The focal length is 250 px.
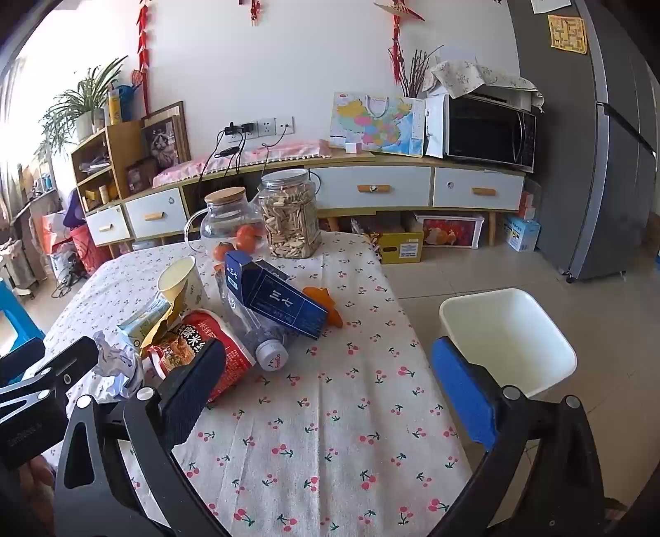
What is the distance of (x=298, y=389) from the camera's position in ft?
0.79

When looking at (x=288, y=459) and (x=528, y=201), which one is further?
(x=528, y=201)

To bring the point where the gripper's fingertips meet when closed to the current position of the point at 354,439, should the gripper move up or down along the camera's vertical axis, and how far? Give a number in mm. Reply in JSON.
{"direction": "down", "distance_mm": 115}

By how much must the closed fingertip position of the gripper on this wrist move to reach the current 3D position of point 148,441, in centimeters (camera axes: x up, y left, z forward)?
(-0.9, 5.0, -8.6)

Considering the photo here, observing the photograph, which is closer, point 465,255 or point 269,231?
point 269,231

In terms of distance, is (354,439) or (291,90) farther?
(291,90)

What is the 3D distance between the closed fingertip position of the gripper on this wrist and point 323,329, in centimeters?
18.7

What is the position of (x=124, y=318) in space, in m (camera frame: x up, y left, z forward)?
(-0.086, 0.363, 0.334)

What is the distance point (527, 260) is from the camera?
95.2cm

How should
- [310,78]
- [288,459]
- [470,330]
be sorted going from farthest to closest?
[310,78] > [470,330] > [288,459]

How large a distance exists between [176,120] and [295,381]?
1.36 m

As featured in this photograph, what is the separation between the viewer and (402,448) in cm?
17.9

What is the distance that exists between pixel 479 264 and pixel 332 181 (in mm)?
709

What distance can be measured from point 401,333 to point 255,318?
0.576 ft

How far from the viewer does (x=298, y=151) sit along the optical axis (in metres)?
0.90

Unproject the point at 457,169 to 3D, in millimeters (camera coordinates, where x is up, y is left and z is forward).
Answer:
(398, -508, 869)

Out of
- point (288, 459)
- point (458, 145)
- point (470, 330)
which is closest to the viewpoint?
point (288, 459)

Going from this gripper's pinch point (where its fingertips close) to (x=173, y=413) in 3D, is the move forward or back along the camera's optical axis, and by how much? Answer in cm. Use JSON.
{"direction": "back", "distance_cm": 6.8}

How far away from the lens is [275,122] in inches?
40.81

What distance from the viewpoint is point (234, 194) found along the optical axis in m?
0.43

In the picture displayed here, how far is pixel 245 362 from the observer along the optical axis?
22.6 centimetres

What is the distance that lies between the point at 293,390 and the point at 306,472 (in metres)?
0.09

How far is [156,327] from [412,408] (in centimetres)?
27.9

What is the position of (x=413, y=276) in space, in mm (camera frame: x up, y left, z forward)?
(-27, -313, 930)

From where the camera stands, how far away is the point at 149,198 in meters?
0.92

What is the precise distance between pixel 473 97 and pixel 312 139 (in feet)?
2.44

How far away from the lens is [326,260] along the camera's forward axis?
45.3 cm
